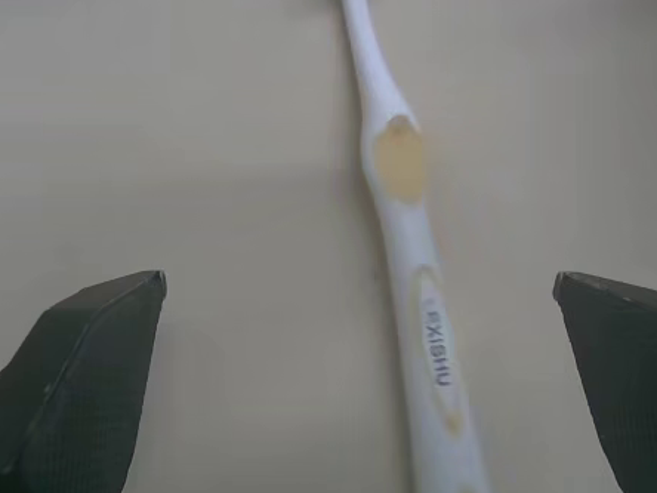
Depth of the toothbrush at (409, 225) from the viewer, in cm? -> Roughly 13.2 cm.
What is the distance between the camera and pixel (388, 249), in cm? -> Approximately 13.2 cm.
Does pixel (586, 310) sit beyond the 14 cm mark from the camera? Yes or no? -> no
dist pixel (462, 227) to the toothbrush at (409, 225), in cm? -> Around 1.3 cm, point to point.
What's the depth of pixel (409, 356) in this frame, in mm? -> 125 mm or so.
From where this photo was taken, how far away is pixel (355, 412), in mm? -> I'd estimate 124 mm.
